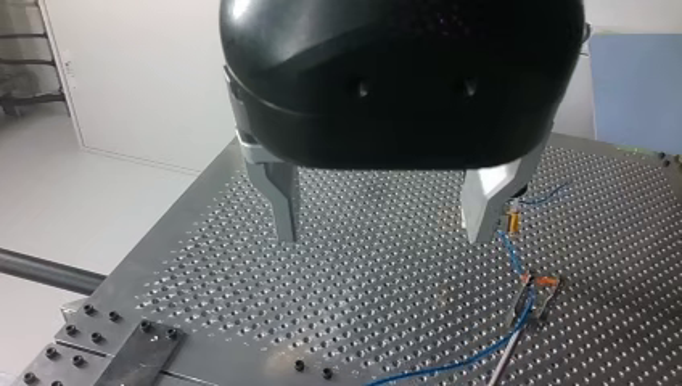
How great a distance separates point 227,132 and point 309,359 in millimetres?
1384

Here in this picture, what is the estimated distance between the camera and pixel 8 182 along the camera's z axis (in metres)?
1.813

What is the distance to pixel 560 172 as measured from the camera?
2.849 feet

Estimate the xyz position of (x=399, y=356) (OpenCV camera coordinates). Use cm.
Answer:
(5.8, 16.1, 53.2)

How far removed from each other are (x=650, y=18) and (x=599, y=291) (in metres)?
0.812

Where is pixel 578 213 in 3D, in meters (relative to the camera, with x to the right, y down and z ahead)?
(0.367, 0.008, 0.777)

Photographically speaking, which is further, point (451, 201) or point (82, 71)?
point (82, 71)

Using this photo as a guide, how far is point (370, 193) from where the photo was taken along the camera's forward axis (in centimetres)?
76.7

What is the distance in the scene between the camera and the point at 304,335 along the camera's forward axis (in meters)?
0.543

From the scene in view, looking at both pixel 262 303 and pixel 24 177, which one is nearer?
pixel 262 303

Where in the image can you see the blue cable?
(510, 246)

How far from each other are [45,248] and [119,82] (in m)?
0.623

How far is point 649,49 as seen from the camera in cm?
102.2

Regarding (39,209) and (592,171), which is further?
(39,209)

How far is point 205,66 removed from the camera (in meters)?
1.625

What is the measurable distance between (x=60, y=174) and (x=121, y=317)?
5.261 feet

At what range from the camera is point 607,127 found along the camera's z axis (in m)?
1.089

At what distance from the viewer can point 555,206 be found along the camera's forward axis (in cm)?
78.5
